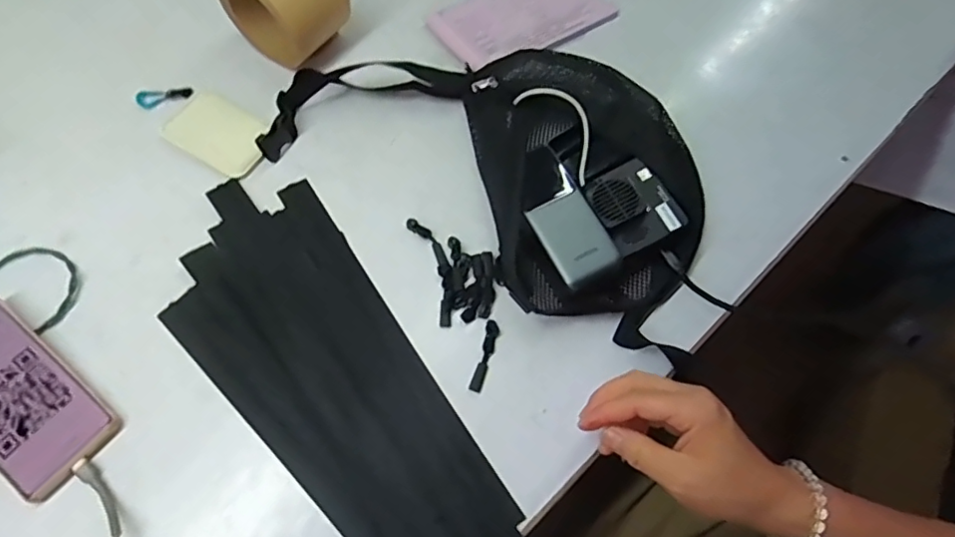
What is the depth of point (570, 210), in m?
0.467
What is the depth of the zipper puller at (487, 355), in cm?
46.9
